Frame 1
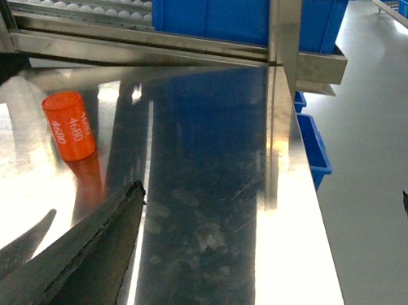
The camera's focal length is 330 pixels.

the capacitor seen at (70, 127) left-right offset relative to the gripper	Left by 0.237 m
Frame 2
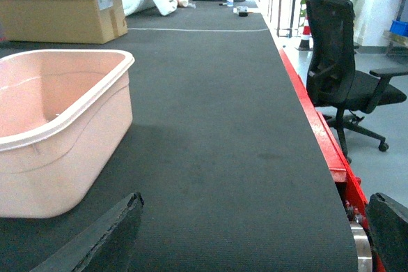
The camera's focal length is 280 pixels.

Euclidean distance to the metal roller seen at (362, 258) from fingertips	0.326 m
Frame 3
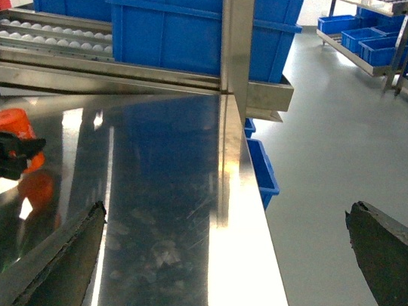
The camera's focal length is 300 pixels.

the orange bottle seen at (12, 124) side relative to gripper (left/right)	Left
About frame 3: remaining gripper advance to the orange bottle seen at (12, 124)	0.280 m
